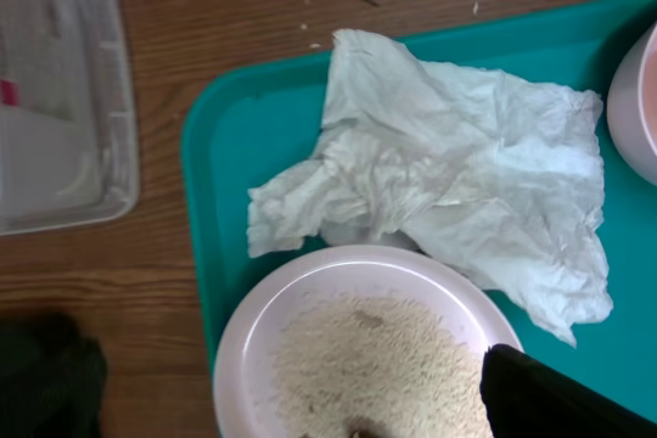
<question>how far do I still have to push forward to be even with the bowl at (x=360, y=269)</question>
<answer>Estimated 13.0 cm.</answer>
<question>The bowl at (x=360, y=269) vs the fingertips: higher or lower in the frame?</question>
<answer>In the frame, the bowl at (x=360, y=269) appears higher than the fingertips.</answer>
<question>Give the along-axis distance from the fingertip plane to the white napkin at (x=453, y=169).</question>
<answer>About 12.9 cm.</answer>
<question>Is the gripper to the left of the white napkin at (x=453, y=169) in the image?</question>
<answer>yes</answer>
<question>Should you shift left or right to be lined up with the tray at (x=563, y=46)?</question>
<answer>Going by the photo, right.</answer>
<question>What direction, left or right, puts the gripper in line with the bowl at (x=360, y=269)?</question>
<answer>For the bowl at (x=360, y=269), it's right.</answer>
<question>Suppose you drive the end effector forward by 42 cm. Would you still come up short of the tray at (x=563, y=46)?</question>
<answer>no</answer>
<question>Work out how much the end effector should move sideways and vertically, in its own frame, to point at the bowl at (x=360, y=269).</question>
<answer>Go 3.9 cm to the right and 5.9 cm down.</answer>
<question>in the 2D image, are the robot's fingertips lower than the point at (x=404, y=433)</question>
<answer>No.</answer>
